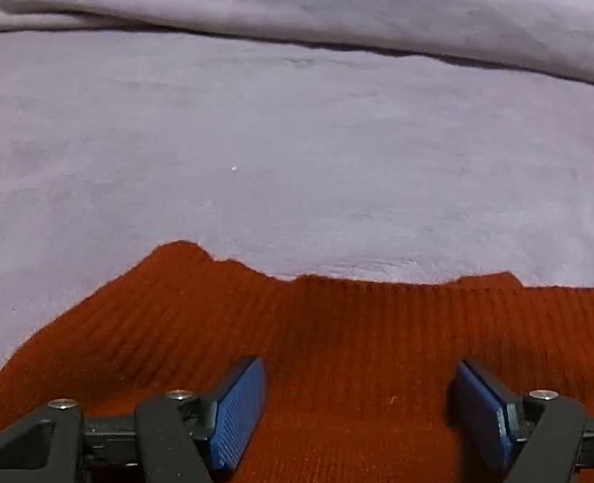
How far off is the rust-red knit sweater located at [390, 330] from whoever took this picture? Use a full sentence. The camera sees the rust-red knit sweater located at [390, 330] at a depth of 0.154m.
Is it the surface at [139, 364] or the surface at [161, 211] that's closer to the camera? Use a full sentence. Checking the surface at [139, 364] against the surface at [161, 211], the one with less depth is the surface at [139, 364].
In this picture, how far from the camera is the surface at [335, 70]? Use a full sentence. The distance between the lens and the surface at [335, 70] is 0.394m.
At which pixel can you see a purple bed, and how far away, in metres? [282, 144], 0.295m
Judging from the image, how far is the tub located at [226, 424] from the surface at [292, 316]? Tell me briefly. I don't see the tub anywhere in the frame.
